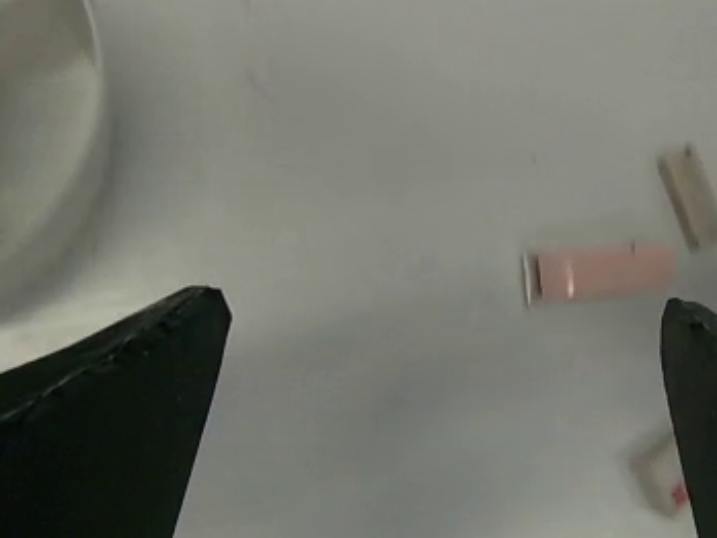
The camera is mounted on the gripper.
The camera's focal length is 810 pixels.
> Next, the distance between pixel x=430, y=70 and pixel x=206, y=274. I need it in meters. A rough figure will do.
~0.14 meters
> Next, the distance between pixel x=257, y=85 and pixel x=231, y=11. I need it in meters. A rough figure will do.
~0.04 meters
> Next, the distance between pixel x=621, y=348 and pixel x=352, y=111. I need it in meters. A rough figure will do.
~0.18 meters
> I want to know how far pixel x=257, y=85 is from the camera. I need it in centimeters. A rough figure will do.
~37 centimeters
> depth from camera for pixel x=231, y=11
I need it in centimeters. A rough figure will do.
~37 centimeters
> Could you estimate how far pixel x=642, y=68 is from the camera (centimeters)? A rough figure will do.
~42 centimeters
